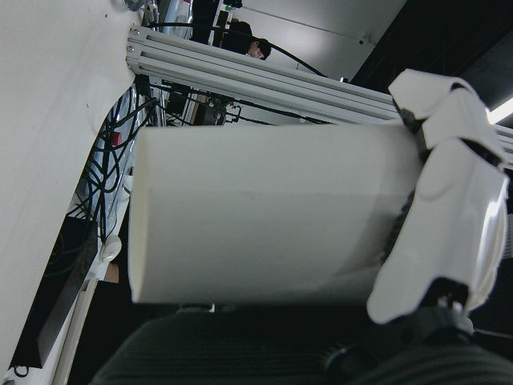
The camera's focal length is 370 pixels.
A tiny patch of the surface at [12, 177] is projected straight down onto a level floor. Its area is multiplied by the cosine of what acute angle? about 0°
